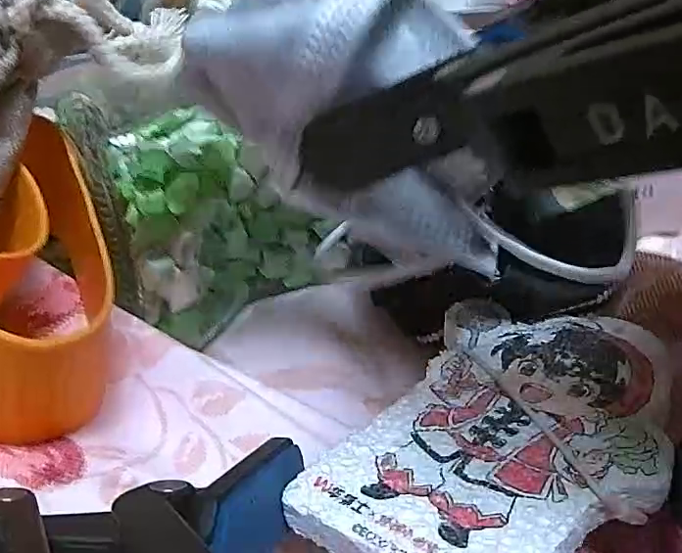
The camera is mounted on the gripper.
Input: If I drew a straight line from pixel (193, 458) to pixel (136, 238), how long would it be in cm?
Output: The distance is about 6.7 centimeters.
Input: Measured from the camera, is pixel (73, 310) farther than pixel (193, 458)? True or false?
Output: True.
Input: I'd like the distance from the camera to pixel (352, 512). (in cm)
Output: Maybe 12.5 centimeters.
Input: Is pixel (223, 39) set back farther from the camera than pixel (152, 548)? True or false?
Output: True.
